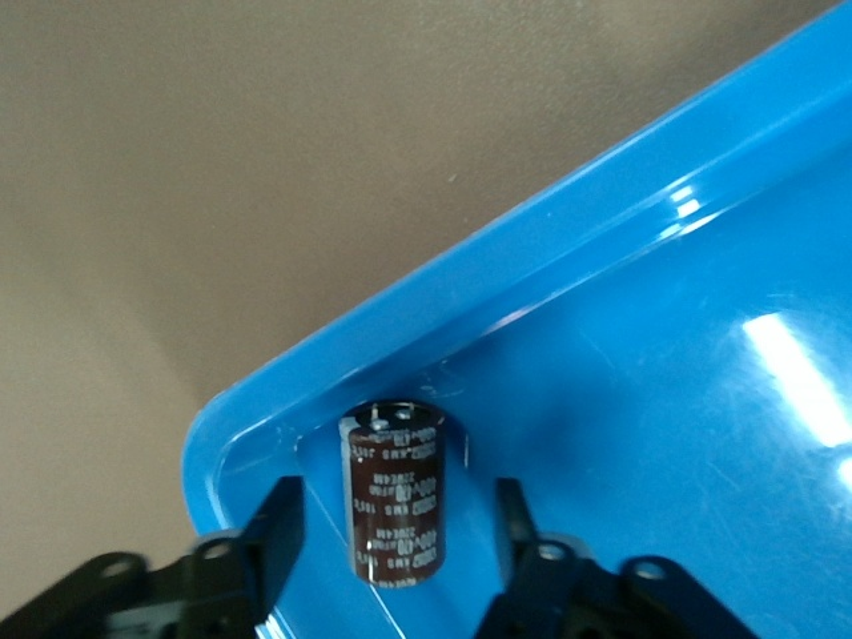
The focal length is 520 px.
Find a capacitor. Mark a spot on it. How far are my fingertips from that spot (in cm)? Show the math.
Where the fingertips would meet: pixel (397, 520), depth ≈ 16.4 cm
Capacitor: pixel (396, 510), depth ≈ 13.9 cm
Ahead = object depth − fingertip depth = 13.9 − 16.4 = -2.5 cm
Right of the fingertips ≈ 0.1 cm
Down from the fingertips ≈ -1.2 cm
Straight-line distance = √(ahead² + right² + down²) = √((-2.5)² + 0.1² + (-1.2)²) = 2.8 cm
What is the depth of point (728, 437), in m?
0.135
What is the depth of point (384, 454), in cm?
13.5
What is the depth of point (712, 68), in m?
0.120
